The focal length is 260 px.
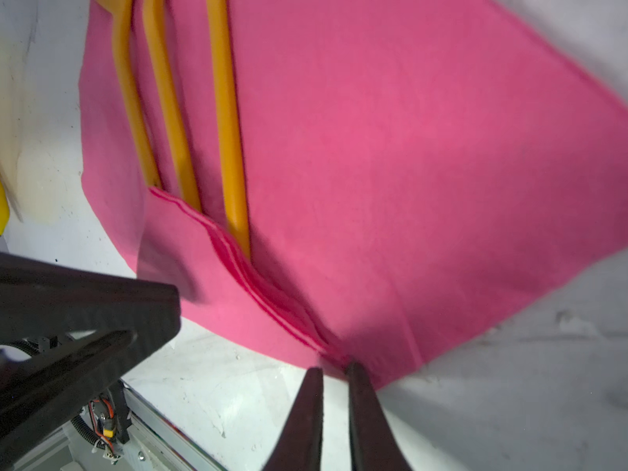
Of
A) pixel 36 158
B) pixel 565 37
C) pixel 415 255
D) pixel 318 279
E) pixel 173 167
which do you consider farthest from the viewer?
pixel 36 158

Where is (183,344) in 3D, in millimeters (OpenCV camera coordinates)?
(-81, 64, 175)

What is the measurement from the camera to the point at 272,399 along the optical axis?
0.133 metres

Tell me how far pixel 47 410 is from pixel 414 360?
0.117 metres

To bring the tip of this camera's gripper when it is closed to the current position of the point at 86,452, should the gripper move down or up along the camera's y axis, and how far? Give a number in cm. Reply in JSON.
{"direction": "down", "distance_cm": 29.6}

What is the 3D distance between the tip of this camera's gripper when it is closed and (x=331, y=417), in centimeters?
2.9

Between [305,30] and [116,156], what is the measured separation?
134 millimetres

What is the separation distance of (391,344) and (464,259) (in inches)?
1.40

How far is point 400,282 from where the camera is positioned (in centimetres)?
7.6

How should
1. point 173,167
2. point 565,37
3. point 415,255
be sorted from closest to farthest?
1. point 565,37
2. point 415,255
3. point 173,167

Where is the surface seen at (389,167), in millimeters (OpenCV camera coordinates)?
(20, -17, 67)

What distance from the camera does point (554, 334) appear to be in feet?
0.196

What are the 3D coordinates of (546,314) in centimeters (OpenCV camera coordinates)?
(5.6, 1.8, 6.0)

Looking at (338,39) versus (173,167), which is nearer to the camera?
(338,39)

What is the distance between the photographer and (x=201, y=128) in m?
0.107

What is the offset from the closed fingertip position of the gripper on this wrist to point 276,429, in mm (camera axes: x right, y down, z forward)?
(-24, 44, 43)

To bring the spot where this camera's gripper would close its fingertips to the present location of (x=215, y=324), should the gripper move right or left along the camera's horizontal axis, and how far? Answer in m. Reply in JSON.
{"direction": "left", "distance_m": 0.054}

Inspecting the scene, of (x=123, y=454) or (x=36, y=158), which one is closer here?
(x=36, y=158)

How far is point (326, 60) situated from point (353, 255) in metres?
0.052

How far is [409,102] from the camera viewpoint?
0.197 feet

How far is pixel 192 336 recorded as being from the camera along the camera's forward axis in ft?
0.544

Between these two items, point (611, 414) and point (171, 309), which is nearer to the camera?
point (611, 414)

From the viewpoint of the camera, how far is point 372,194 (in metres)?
0.072

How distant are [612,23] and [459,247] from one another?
0.047 meters

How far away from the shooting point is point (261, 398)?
13.9cm

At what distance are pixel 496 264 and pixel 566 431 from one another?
4.5 cm

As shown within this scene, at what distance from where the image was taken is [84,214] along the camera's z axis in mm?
221
